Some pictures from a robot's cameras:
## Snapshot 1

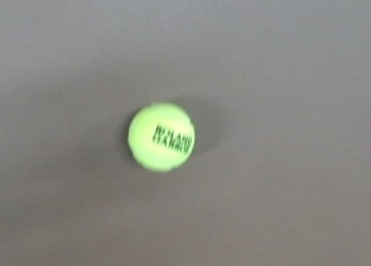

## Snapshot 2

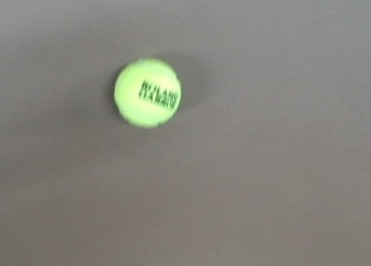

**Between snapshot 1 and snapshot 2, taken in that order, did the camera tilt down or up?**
down

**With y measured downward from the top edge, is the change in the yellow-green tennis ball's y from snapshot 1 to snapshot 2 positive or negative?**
negative

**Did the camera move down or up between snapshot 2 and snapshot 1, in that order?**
up

